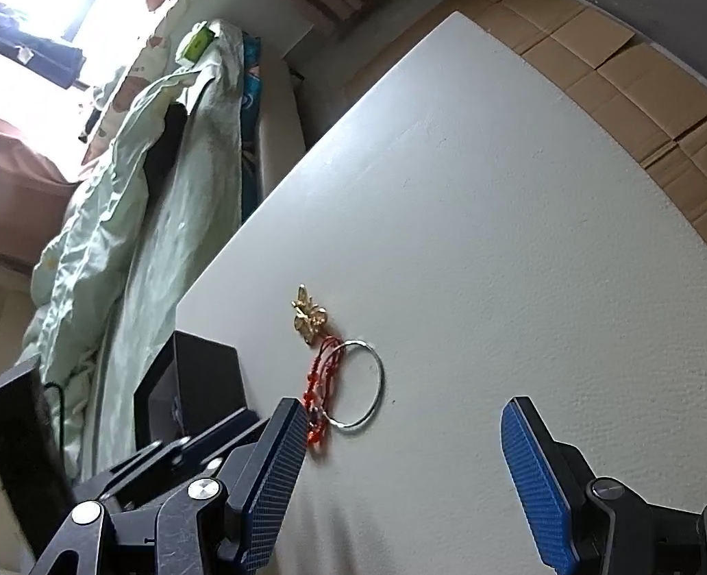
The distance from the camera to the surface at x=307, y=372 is 27.0 cm.
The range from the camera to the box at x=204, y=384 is 29.7 cm.
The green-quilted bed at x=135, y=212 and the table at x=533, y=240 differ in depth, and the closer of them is the table.
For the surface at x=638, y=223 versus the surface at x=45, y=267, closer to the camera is the surface at x=638, y=223.
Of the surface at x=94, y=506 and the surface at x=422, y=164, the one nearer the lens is the surface at x=94, y=506.
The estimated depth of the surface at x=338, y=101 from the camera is 130.7 cm.
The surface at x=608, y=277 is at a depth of 14.5 cm.
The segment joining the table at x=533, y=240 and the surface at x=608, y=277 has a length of 4.2 cm.
